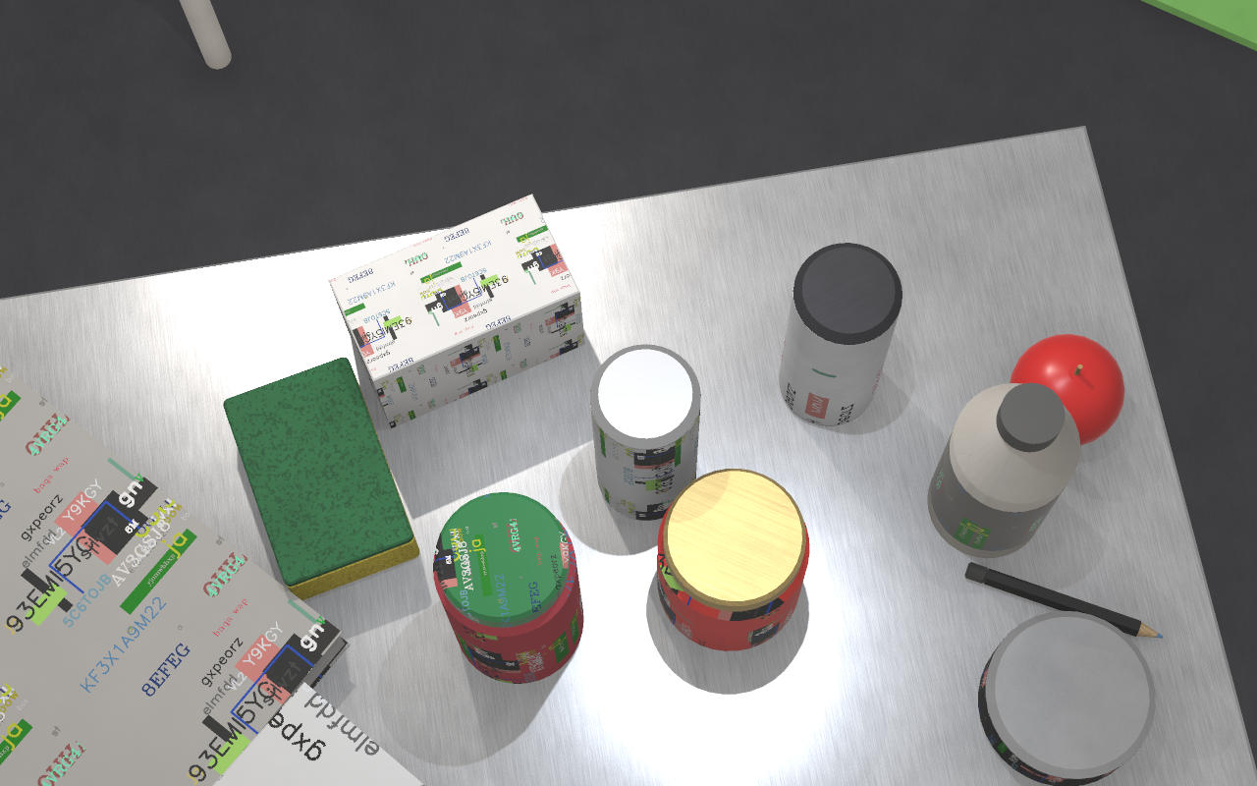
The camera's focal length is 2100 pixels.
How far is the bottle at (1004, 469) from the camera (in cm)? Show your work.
Physical span ≈ 5.8 cm
Opposite edges: (947, 444), (1059, 494)
Span in the image = √((1059 - 947)² + (494 - 444)²) = 123 px
Distance = focal length · physical span / span in the image = 2100 · 5.8 / 123 = 99.0 cm
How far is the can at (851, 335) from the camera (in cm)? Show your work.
Physical span ≈ 5.1 cm
Opposite edges: (786, 325), (889, 342)
Span in the image = √((889 - 786)² + (342 - 325)²) = 104 px
Distance = focal length · physical span / span in the image = 2100 · 5.1 / 104 = 103.0 cm
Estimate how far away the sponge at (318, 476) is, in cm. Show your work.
Physical span ≈ 11.3 cm
Opposite edges: (282, 378), (356, 579)
Span in the image = √((356 - 282)² + (579 - 378)²) = 214 px
Distance = focal length · physical span / span in the image = 2100 · 11.3 / 214 = 110.9 cm
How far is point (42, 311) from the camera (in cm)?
116.1
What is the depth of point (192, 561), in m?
1.084
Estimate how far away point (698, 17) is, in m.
2.199
